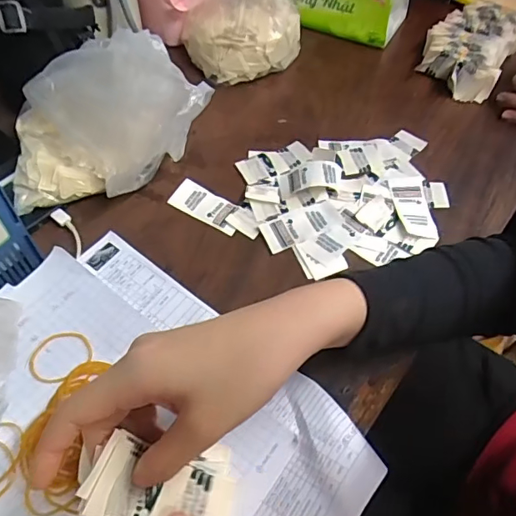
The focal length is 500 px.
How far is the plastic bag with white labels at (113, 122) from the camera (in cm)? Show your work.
Edges: (23, 91), (213, 91)
True size ≈ 18.2 cm
Apparent size = 213 − 23 = 190 px
Distance from the camera = focal length × true size ÷ apparent size = 500 × 18.2 ÷ 190 = 47.9 cm
